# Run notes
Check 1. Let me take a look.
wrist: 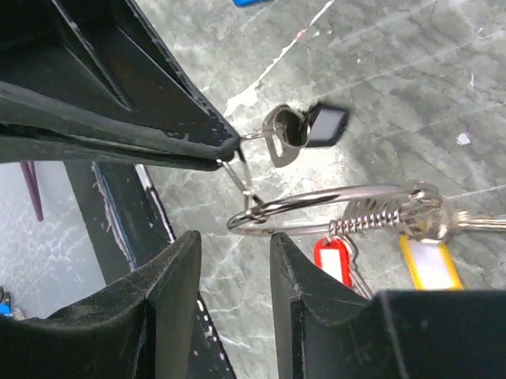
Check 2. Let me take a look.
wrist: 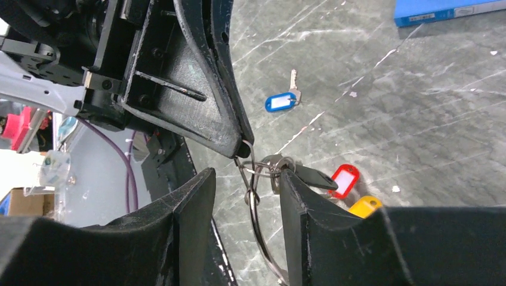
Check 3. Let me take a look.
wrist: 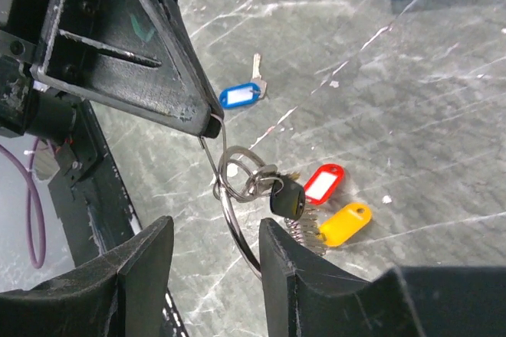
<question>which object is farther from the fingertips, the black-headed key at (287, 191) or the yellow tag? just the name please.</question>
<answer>yellow tag</answer>
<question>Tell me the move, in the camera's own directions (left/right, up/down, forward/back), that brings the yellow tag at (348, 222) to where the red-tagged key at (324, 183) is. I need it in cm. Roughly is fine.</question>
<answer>left by 1, up by 3 and forward by 2</answer>
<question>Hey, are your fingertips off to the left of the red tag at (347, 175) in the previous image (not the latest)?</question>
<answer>Yes</answer>
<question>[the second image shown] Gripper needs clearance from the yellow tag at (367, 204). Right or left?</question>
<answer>left</answer>
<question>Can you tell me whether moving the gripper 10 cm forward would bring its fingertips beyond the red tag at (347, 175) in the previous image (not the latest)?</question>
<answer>Yes</answer>
